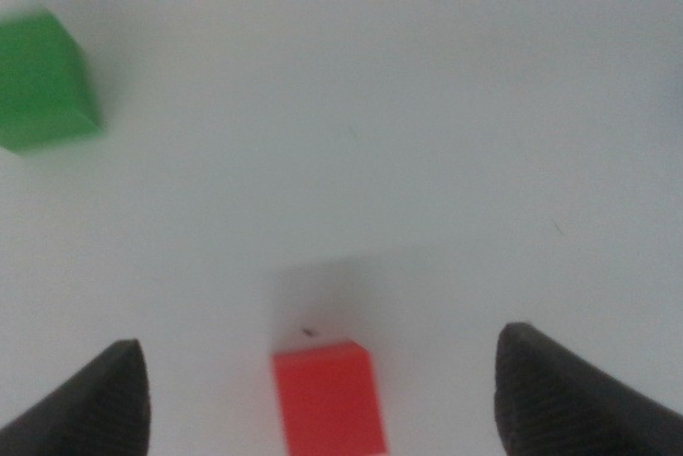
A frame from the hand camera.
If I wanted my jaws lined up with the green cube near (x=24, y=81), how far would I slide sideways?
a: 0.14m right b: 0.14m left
b: 0.14m left
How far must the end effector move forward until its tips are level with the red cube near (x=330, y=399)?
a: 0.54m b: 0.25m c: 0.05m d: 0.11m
d: 0.11m
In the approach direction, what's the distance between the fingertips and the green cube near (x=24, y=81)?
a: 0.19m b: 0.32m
a: 0.19m
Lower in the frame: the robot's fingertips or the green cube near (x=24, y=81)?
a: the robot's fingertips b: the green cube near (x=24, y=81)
a: the robot's fingertips
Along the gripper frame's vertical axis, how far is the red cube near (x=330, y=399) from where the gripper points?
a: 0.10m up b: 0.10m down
b: 0.10m down
